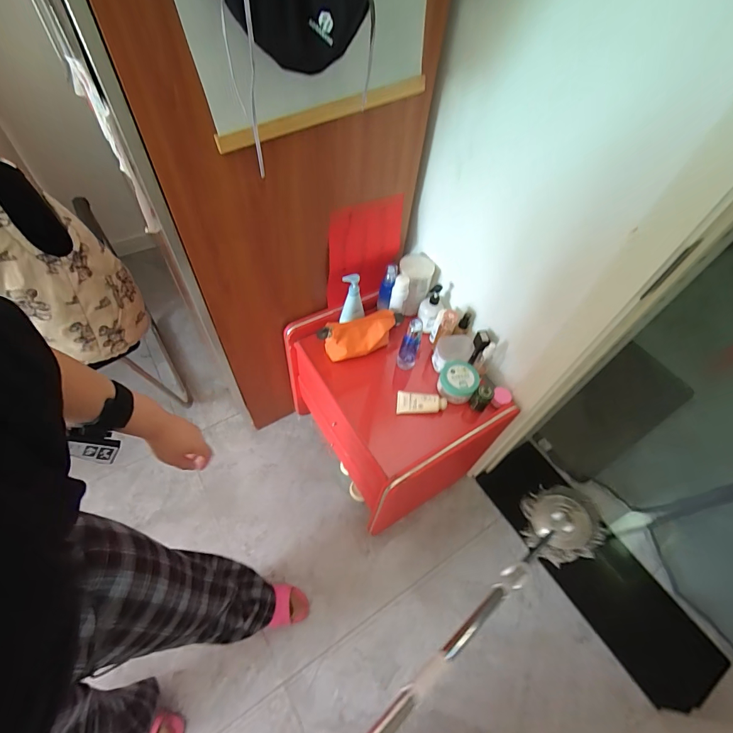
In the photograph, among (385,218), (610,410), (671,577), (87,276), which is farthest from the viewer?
(610,410)

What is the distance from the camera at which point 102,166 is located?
144.6 centimetres

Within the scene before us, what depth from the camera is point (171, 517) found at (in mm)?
1168

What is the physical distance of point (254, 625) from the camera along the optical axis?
0.97 metres

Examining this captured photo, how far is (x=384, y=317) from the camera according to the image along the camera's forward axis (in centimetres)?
97.3

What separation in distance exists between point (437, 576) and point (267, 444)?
0.70 m

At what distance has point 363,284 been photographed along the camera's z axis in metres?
1.05

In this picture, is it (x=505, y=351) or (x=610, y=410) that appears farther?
(x=610, y=410)

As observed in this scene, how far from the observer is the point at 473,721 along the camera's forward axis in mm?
956

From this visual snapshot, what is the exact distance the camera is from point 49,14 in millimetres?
617

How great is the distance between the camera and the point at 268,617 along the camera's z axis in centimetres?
98.0

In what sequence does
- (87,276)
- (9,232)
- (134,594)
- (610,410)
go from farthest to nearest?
(610,410)
(87,276)
(9,232)
(134,594)

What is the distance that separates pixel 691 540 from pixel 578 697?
65.9cm

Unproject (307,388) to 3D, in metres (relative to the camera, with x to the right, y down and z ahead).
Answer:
(-0.186, 0.070, 1.180)

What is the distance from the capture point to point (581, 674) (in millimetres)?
1029

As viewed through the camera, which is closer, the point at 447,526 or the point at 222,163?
the point at 222,163

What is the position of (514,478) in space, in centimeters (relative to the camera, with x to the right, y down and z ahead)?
(55.4, 41.8, 141.3)

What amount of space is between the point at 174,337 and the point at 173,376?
18.5cm

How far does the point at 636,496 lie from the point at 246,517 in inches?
50.94

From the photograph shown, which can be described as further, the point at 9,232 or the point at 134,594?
the point at 9,232

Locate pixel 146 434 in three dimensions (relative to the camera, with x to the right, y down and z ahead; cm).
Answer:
(-29.1, 9.0, 49.7)

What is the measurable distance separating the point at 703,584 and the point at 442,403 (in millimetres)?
1108

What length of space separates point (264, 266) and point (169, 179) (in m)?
0.24
